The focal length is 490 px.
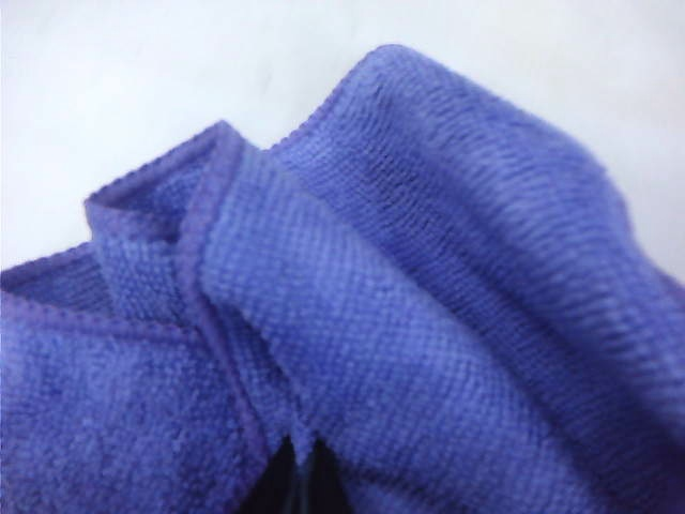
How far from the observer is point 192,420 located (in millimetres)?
104

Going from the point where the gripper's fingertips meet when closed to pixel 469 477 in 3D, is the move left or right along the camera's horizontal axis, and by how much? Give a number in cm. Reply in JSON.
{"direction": "right", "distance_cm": 3.1}

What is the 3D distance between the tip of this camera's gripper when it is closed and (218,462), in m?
0.021

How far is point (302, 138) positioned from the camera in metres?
0.126

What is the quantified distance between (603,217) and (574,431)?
0.044m

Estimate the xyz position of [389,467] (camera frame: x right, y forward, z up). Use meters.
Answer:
(0.008, 0.091, -0.040)

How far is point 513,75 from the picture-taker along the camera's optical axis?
0.136 m

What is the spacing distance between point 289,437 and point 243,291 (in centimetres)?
2.9

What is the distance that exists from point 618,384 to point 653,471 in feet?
0.065

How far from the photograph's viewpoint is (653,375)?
0.282ft

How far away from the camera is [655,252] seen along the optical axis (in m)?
0.121

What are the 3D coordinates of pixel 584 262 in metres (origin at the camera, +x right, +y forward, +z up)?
(0.044, 0.090, -0.001)

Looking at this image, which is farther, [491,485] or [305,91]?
[305,91]

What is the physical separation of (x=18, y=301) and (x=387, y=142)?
0.091 meters

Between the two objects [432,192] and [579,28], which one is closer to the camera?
[432,192]

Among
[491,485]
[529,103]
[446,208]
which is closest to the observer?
[491,485]

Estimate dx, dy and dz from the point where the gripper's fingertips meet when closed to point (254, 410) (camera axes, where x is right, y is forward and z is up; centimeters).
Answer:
(-1.1, 0.5, 0.5)

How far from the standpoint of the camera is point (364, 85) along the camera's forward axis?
12.1 cm

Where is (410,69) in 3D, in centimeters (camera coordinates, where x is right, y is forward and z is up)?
(1.5, 11.5, 4.4)

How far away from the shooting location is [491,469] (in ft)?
0.296

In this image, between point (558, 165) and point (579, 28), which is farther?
point (579, 28)

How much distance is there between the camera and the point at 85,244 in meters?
0.117

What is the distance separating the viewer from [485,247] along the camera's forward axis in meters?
0.105

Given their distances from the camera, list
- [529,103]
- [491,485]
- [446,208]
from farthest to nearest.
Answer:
[529,103], [446,208], [491,485]

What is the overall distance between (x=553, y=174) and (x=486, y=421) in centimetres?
4.9
